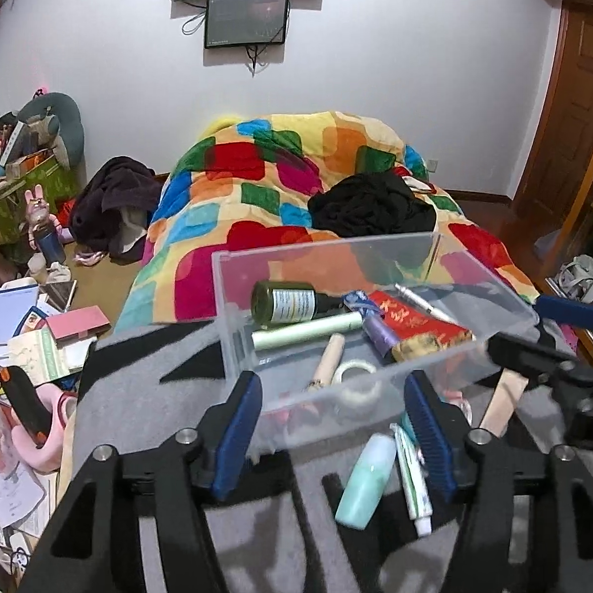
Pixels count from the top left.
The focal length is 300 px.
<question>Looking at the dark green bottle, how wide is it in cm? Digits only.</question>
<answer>3.5</answer>
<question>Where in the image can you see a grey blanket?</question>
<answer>(137, 377)</answer>
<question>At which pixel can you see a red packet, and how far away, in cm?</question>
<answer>(413, 322), 30.3cm</answer>
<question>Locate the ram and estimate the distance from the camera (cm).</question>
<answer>not visible</answer>
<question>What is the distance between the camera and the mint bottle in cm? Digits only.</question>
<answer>17.3</answer>
